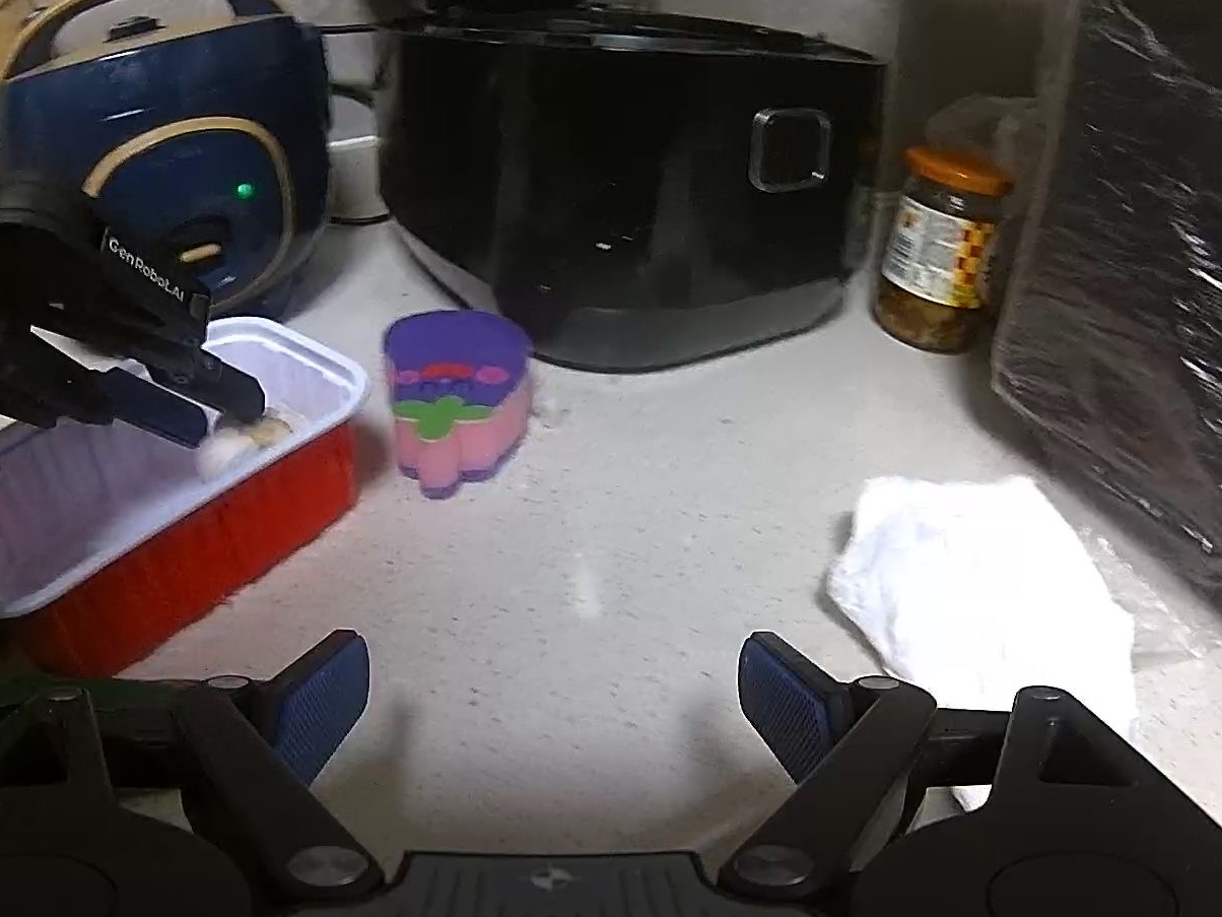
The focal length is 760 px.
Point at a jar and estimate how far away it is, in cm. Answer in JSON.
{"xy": [946, 245], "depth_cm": 37.8}
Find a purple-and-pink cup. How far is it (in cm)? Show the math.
Pixel: (459, 397)
Edges: (391, 409), (533, 394)
Size in the image = sqrt((533 - 391)**2 + (409 - 394)**2) = 143 px
True size ~ 6.3 cm
Depth = focal length * true size / size in the image = 760 * 6.3 / 143 = 33.5 cm
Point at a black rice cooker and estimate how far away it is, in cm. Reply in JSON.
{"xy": [623, 185], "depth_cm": 31.5}
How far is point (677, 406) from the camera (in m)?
0.365
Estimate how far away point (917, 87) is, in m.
0.442
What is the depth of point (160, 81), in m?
0.306
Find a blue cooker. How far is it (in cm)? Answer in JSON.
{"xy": [165, 151], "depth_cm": 31.7}
